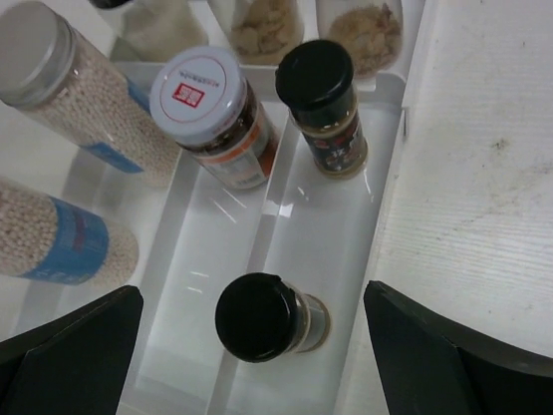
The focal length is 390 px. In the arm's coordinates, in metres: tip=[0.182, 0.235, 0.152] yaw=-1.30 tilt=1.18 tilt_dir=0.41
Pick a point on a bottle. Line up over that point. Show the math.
Bottle: at (7, 228)
Spot straight below the gripper: (275, 302)
Gap right in the image ≈ -0.155 m
Gap up in the image ≈ 0.047 m
Image right, in the arm's axes = (cos(yaw), sin(yaw)) = (cos(-1.30), sin(-1.30)) = (0.267, -0.964)
Image up, in the arm's axes = (-sin(yaw), cos(yaw)) = (0.964, 0.267)
Move = gap right × image right + gap up × image up = -0.155 × (0.267, -0.964) + 0.047 × (0.964, 0.267) = (0.004, 0.162) m
Goal = tip + move = (0.182, 0.235) + (0.004, 0.162) = (0.186, 0.397) m
Distance to move = √(0.004² + 0.162²) = 0.162 m
Lined up already (within 0.02 m)? 0.162 ≥ 0.02, so no
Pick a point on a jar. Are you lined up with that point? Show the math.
Jar: at (38, 64)
Spot straight below the gripper: (275, 302)
Gap right in the image ≈ -0.112 m
Gap up in the image ≈ 0.123 m
Image right, in the arm's axes = (cos(yaw), sin(yaw)) = (cos(-1.30), sin(-1.30)) = (0.267, -0.964)
Image up, in the arm's axes = (-sin(yaw), cos(yaw)) = (0.964, 0.267)
Move = gap right × image right + gap up × image up = -0.112 × (0.267, -0.964) + 0.123 × (0.964, 0.267) = (0.089, 0.141) m
Goal = tip + move = (0.182, 0.235) + (0.089, 0.141) = (0.271, 0.376) m
Distance to move = √(0.089² + 0.141²) = 0.167 m
Lined up (within 0.02 m)? 0.167 ≥ 0.02, so no
